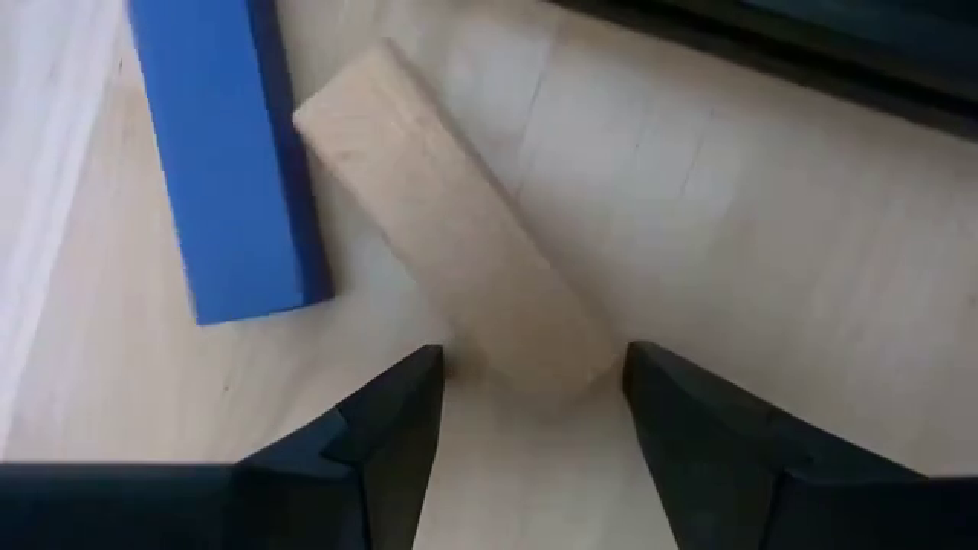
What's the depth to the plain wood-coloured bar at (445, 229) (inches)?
3.9 inches.
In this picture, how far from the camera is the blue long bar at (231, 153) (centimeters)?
About 9.9 centimeters from the camera.
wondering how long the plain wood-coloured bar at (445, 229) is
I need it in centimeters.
Probably 8.0 centimeters.
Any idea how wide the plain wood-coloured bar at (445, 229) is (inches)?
Somewhere near 0.9 inches.
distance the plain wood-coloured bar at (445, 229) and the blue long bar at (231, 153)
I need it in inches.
Somewhere around 1.8 inches.
